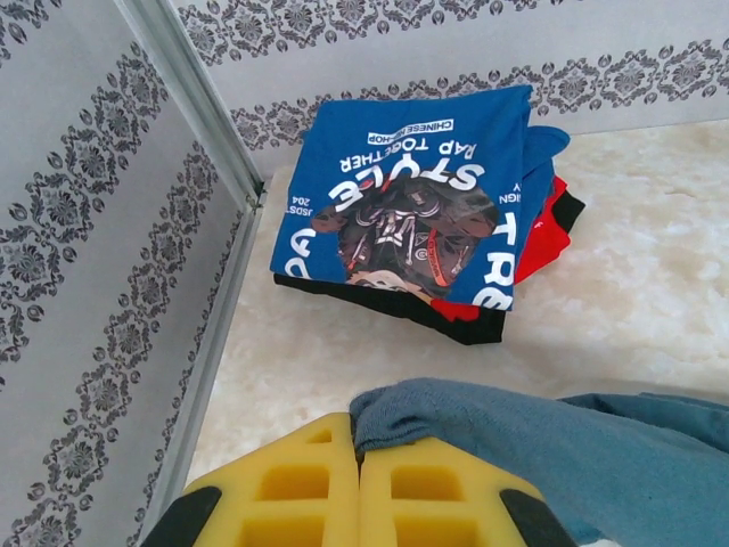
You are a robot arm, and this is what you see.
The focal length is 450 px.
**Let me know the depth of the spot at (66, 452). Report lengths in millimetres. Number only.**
382

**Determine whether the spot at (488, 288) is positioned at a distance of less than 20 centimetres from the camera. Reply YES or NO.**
NO

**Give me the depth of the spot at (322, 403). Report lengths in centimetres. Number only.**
44.6

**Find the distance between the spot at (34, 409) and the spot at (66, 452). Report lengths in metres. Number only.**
0.053

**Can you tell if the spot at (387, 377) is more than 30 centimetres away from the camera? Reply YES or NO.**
YES

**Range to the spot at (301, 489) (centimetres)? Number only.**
7.4

